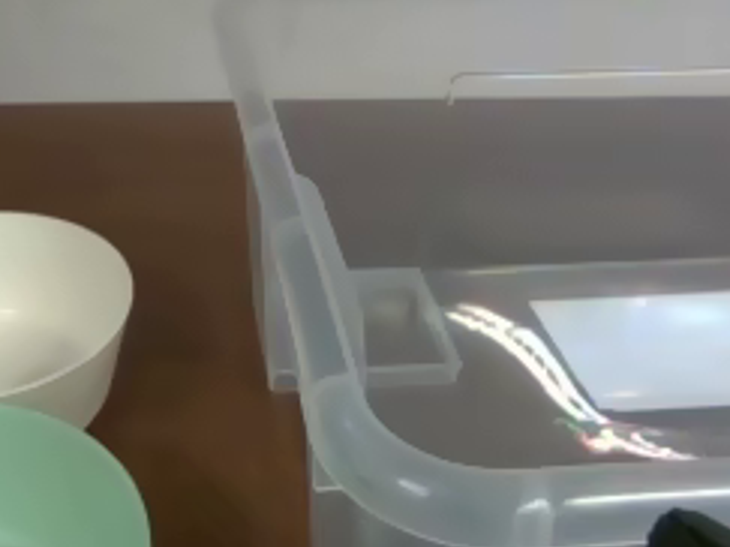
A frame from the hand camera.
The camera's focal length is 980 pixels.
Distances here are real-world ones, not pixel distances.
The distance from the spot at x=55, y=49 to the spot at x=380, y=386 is 34 cm.
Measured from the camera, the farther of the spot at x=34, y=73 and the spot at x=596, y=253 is the spot at x=34, y=73.
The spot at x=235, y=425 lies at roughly 36 cm from the camera.
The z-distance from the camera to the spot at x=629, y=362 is 42 cm.
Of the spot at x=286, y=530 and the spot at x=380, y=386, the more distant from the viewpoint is the spot at x=380, y=386.
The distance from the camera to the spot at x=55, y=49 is 59 cm.
